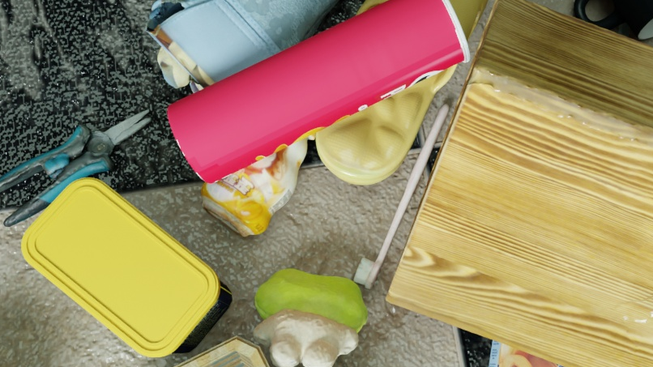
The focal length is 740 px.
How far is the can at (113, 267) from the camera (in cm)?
57.3
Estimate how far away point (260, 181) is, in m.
0.590
